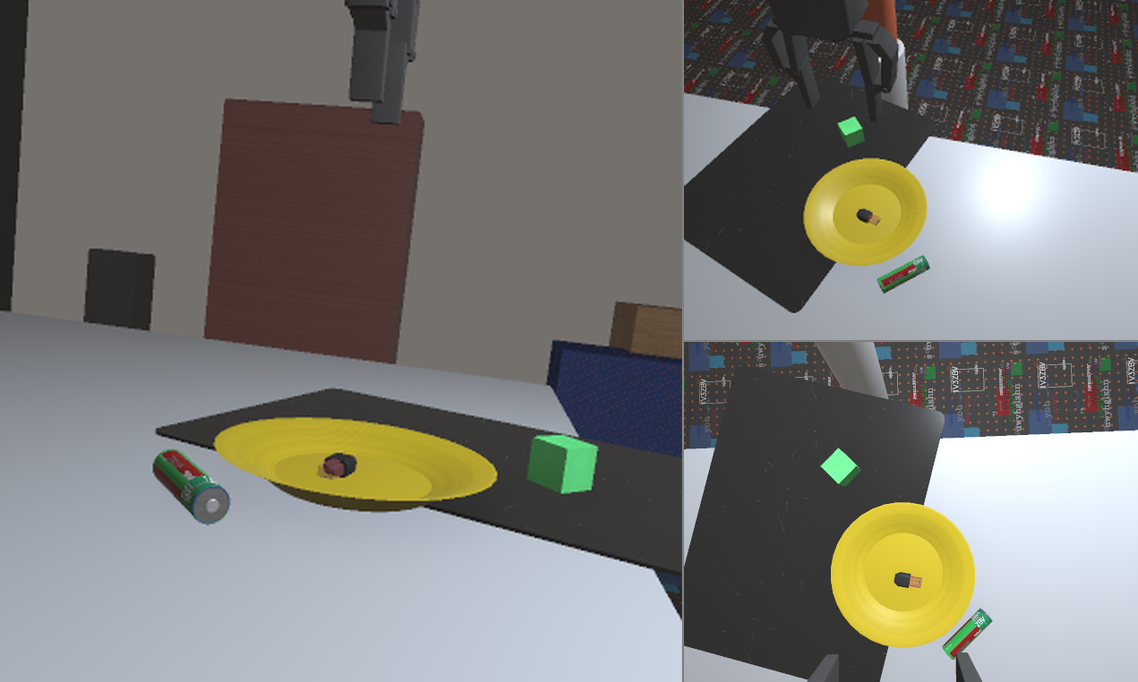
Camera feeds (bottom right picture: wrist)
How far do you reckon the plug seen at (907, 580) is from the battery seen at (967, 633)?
Roughly 10.0 cm.
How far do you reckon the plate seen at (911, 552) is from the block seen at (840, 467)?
Roughly 14.0 cm.
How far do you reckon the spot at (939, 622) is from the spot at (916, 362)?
Roughly 101.2 cm.
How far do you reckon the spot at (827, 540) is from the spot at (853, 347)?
Roughly 29.0 cm.
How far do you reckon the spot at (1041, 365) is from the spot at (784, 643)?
Roughly 119.2 cm.
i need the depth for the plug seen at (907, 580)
37.0 cm, roughly.
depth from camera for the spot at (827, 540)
Close to 39.0 cm.
